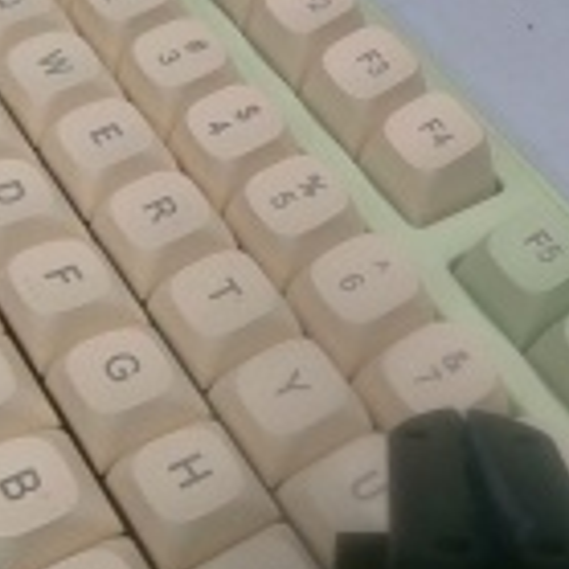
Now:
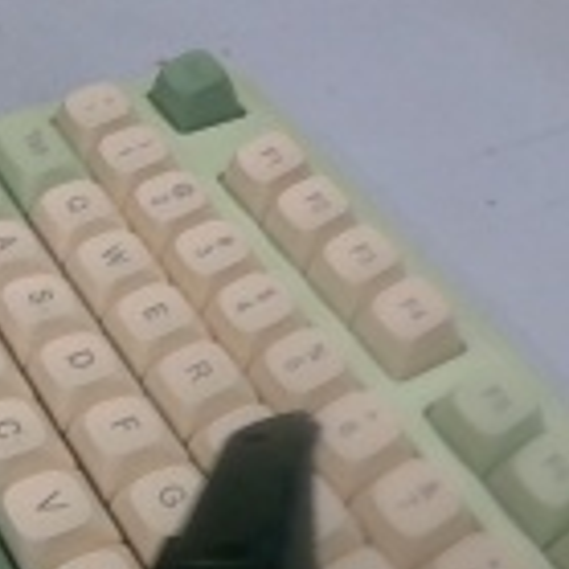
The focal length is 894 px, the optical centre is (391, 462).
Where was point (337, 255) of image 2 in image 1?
[339, 64]
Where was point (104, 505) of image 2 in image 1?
[36, 378]
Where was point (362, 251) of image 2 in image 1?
[371, 59]
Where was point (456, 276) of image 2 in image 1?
[486, 112]
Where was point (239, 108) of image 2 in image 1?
out of view
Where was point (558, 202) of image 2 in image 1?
out of view
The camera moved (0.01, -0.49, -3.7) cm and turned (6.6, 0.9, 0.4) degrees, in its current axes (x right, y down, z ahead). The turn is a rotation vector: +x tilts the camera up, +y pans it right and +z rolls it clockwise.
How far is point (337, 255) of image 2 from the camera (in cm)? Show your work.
Same point in image 1: (339, 64)
Lens distortion: small
Corrected for the turn = (339, 64) rotated by (-6.6, -0.9, -0.4) degrees = (325, 182)
Disparity in y = 182 - 255 = -73 px
Pixels from centre = 182 - 462 = -280 px
Depth = (focal length * move down - pixels from centre * move ahead) / disparity = (894 * (-0.49) - (-280) * (-3.7)) / (-73) = (-438.06 - 1036) / (-73) = -1474.06 / (-73) = 20.2 cm
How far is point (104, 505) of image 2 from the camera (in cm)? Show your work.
Same point in image 1: (36, 378)
Lens distortion: small
Corrected for the turn = (36, 378) rotated by (-6.6, -0.9, -0.4) degrees = (21, 484)
Disparity in x = 21 - 104 = -83 px
Pixels from centre = 21 - 391 = -370 px
Depth = (focal length * move right - pixels from centre * move ahead) / disparity = (894 * 0.01 - (-370) * (-3.7)) / (-83) = (8.94 - 1369) / (-83) = -1360.06 / (-83) = 16.4 cm
